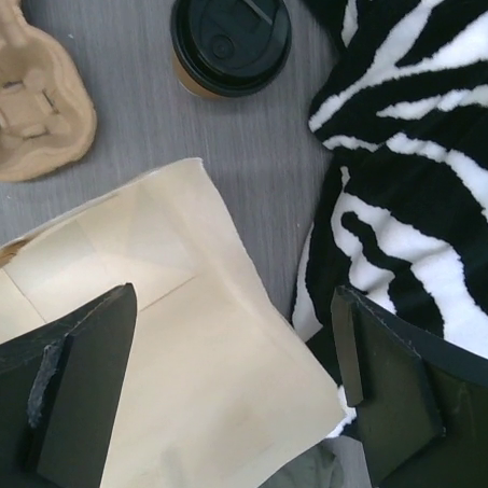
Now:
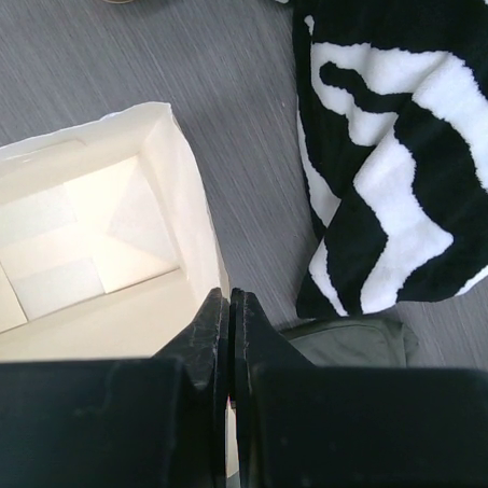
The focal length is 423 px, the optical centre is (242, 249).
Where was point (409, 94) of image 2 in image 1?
[409, 263]
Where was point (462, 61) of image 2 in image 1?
[458, 256]
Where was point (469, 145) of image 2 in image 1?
[443, 322]
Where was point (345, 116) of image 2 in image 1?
[350, 258]
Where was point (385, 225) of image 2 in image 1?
hidden
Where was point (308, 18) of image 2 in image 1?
[344, 168]
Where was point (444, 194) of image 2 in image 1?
hidden
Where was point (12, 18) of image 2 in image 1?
[106, 74]
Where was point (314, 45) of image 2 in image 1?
[344, 193]
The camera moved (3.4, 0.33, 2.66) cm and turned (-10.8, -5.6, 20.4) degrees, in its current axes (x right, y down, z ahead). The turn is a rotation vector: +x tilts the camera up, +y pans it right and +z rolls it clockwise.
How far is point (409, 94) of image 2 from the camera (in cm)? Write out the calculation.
Match in image 1: (409, 263)
Lens distortion: small
Corrected for the turn = (409, 263) rotated by (10.8, 5.6, -20.4) degrees = (442, 112)
Parallax in x = 442 - 409 = 33 px
Pixels from centre = 442 - 242 = 200 px
Depth = (focal length · move right - pixels from centre · move ahead) / parallax = (423 · 3.4 - 200 · 2.66) / 33 = (1438.2 - 532) / 33 = 906.2 / 33 = 27.5 cm
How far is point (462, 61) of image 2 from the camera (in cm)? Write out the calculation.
Match in image 1: (458, 256)
Lens distortion: small
Corrected for the turn = (458, 256) rotated by (10.8, 5.6, -20.4) degrees = (493, 84)
Parallax in x = 493 - 462 = 31 px
Pixels from centre = 493 - 242 = 251 px
Depth = (focal length · move right - pixels from centre · move ahead) / parallax = (423 · 3.4 - 251 · 2.66) / 31 = (1438.2 - 667.66) / 31 = 770.54 / 31 = 24.9 cm
